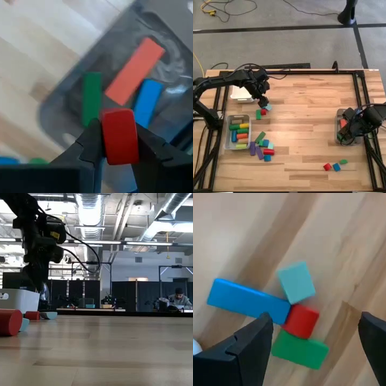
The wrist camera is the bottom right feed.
up/down move to align with the teal cube at x=297, y=282 (tool frame) = 4 millimeters up
lateral correction for the blue bar at x=248, y=301 = left
camera range to the red cube at x=301, y=320 = 181 millimeters
fingertips to the teal cube at x=297, y=282 along approach axis = 69 millimeters
